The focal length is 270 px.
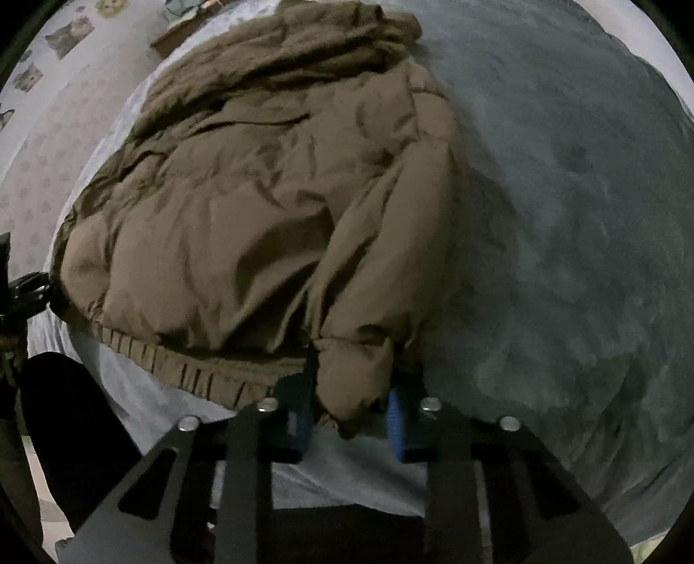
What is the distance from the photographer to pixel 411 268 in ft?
0.337

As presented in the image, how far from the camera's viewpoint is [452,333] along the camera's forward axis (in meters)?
0.150

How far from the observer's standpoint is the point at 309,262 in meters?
0.131

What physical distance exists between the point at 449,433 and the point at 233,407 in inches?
4.55

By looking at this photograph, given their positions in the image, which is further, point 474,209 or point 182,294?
point 474,209

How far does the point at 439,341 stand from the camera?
151 mm

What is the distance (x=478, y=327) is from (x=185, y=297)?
0.567 ft

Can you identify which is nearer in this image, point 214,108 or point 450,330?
point 450,330

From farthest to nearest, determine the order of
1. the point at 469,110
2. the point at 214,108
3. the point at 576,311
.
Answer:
the point at 214,108 → the point at 469,110 → the point at 576,311

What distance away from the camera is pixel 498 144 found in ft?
0.593

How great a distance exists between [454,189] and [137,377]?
30.4 centimetres

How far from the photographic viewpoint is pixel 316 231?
0.138 m

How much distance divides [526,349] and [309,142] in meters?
0.199

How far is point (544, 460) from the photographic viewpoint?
0.048m

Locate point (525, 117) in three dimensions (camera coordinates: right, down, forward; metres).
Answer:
(0.177, -0.169, 0.184)

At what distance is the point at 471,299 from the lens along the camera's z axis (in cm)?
15.3

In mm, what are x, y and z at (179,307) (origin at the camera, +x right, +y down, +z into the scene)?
(-97, 12, 132)

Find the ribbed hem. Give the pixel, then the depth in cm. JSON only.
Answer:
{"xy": [173, 369], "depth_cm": 14.1}
